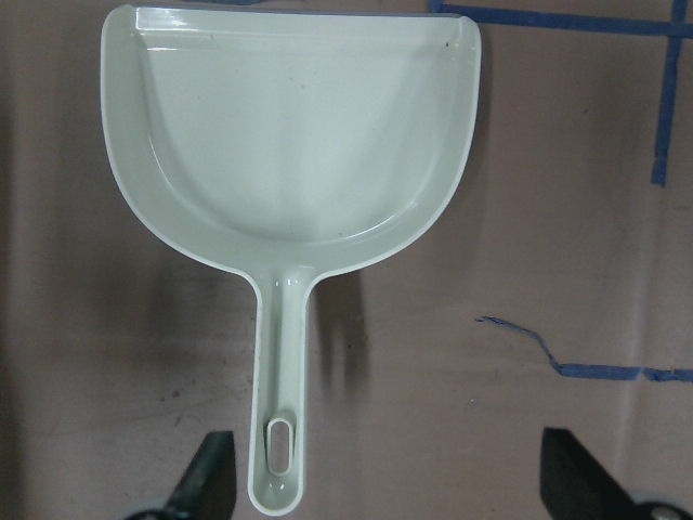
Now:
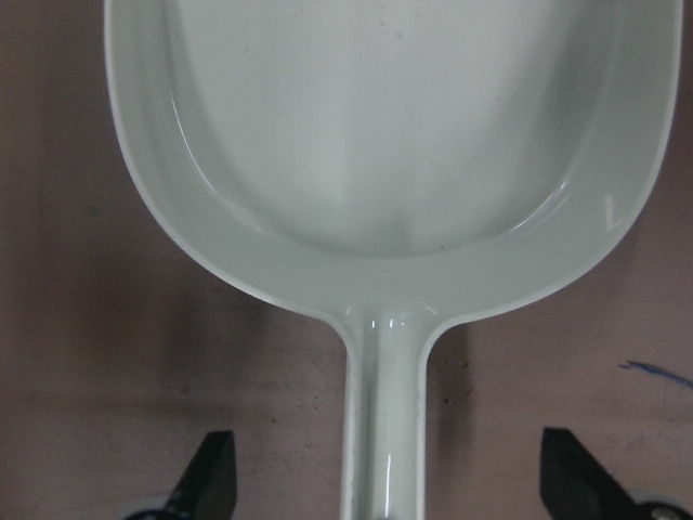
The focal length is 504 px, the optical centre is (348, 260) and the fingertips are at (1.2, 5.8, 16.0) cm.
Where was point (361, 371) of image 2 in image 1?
[269, 311]
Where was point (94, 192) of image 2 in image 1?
[94, 198]
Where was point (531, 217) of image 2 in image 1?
[401, 210]
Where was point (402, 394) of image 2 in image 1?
[294, 326]
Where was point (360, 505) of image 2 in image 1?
[268, 402]
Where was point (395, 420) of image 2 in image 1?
[289, 343]
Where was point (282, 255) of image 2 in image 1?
[224, 239]
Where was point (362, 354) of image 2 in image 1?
[270, 300]
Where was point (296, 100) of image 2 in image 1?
[234, 133]
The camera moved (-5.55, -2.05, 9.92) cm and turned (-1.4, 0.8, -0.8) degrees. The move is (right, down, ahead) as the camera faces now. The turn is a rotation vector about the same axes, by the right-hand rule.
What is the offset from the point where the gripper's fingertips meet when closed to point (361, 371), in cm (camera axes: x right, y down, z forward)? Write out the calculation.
Match in image 1: (269, 311)
Lens distortion: small
Corrected for the turn = (269, 311) rotated by (1.4, -0.8, 0.8) degrees = (261, 298)
Shift in x = 261 - 361 = -100 px
Pixels from centre = 261 - 348 = -87 px
Depth = (focal length · move right - pixels from centre · move ahead) / shift = (504 · (-5.55) - (-87) · 9.92) / (-100) = (-2797.2 - (-863.04)) / (-100) = -1934.16 / (-100) = 19.3 cm
Right of the camera = (x - centre x) · depth / focal length = (361 - 348) · 19.3 / 504 = 0.5 cm
Down from the camera = (y - centre y) · depth / focal length = (371 - 260) · 19.3 / 504 = 4.3 cm
From the fingertips = (right, down, depth) - fingertips = (0.5, 4.3, 19.3) - (1.2, 5.8, 16.0) = (-0.7, -1.5, 3.3) cm
Between the fingers? no
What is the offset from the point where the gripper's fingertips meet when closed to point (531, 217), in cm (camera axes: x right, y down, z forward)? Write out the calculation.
Match in image 1: (401, 210)
Lens distortion: small
Corrected for the turn = (401, 210) rotated by (1.4, -0.8, 0.8) degrees = (395, 198)
Shift in x = 395 - 531 = -136 px
Pixels from centre = 395 - 348 = 47 px
Depth = (focal length · move right - pixels from centre · move ahead) / shift = (504 · (-5.55) - 47 · 9.92) / (-136) = (-2797.2 - 466.24) / (-136) = -3263.44 / (-136) = 24.0 cm
Right of the camera = (x - centre x) · depth / focal length = (531 - 348) · 24.0 / 504 = 8.7 cm
Down from the camera = (y - centre y) · depth / focal length = (217 - 260) · 24.0 / 504 = -2.0 cm
From the fingertips = (right, down, depth) - fingertips = (8.7, -2.0, 24.0) - (1.2, 5.8, 16.0) = (7.5, -7.8, 8.0) cm
Between the fingers? no
